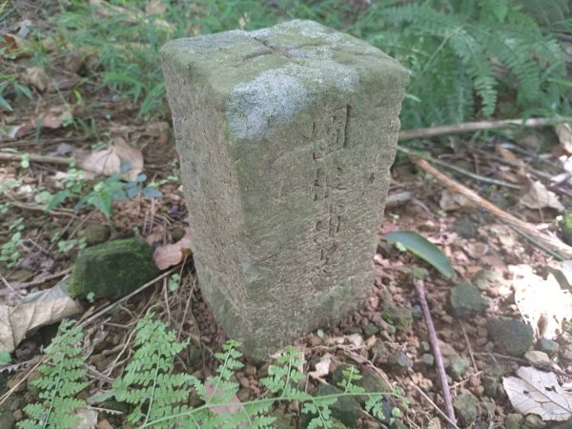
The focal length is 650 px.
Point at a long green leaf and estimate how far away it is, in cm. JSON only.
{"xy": [422, 250], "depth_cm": 83.9}
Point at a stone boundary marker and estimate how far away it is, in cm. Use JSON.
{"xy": [284, 172], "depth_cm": 59.4}
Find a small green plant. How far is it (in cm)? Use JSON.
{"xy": [101, 192], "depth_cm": 81.2}
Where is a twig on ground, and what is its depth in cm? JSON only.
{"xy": [126, 297], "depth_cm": 78.4}
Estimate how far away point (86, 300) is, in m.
0.78
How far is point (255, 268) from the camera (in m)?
0.64
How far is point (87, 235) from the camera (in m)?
0.85
